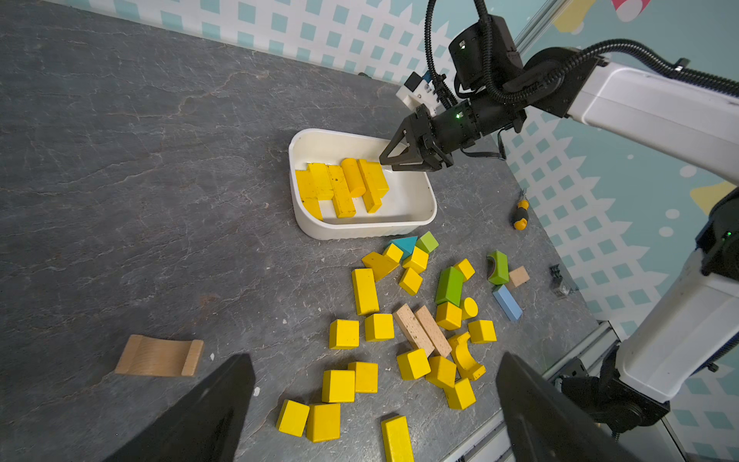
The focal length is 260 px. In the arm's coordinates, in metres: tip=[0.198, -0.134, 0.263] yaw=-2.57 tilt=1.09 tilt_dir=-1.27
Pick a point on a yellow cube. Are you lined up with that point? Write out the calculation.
Yellow cube: at (293, 414)
Going straight down, the gripper lands at: (271, 388)
Error right in the image: about 0.022 m
Error up in the image: about -0.023 m
Image right, in the arm's axes = (cos(yaw), sin(yaw)) = (cos(-2.57), sin(-2.57)) = (-0.841, -0.541)
Image up, in the arm's axes = (-sin(yaw), cos(yaw)) = (0.541, -0.841)
Move = error right * image right + error up * image up = 0.022 * (-0.841, -0.541) + (-0.023) * (0.541, -0.841) = (-0.031, 0.007) m
Target = tip + move = (0.198, -0.134) + (-0.031, 0.007) = (0.167, -0.127) m
Length of the move = sqrt((-0.031)^2 + 0.007^2) = 0.032 m
Lined up (within 0.02 m)? 0.032 >= 0.02, so no
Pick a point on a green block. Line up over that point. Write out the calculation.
Green block: at (450, 280)
Going straight down, the gripper lands at: (271, 388)
Error right in the image: about 0.259 m
Error up in the image: about 0.149 m
Image right, in the arm's axes = (cos(yaw), sin(yaw)) = (cos(-2.57), sin(-2.57)) = (-0.841, -0.541)
Image up, in the arm's axes = (-sin(yaw), cos(yaw)) = (0.541, -0.841)
Move = error right * image right + error up * image up = 0.259 * (-0.841, -0.541) + 0.149 * (0.541, -0.841) = (-0.137, -0.265) m
Target = tip + move = (0.198, -0.134) + (-0.137, -0.265) = (0.061, -0.399) m
Length of the move = sqrt((-0.137)^2 + (-0.265)^2) = 0.298 m
Lined up before moving (within 0.02 m)? 0.298 >= 0.02, so no
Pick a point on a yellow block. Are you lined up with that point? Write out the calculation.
Yellow block: at (363, 278)
Going straight down, the gripper lands at: (271, 388)
Error right in the image: about 0.102 m
Error up in the image: about 0.131 m
Image right, in the arm's axes = (cos(yaw), sin(yaw)) = (cos(-2.57), sin(-2.57)) = (-0.841, -0.541)
Image up, in the arm's axes = (-sin(yaw), cos(yaw)) = (0.541, -0.841)
Move = error right * image right + error up * image up = 0.102 * (-0.841, -0.541) + 0.131 * (0.541, -0.841) = (-0.015, -0.165) m
Target = tip + move = (0.198, -0.134) + (-0.015, -0.165) = (0.183, -0.299) m
Length of the move = sqrt((-0.015)^2 + (-0.165)^2) = 0.166 m
Lined up (within 0.02 m)? 0.166 >= 0.02, so no
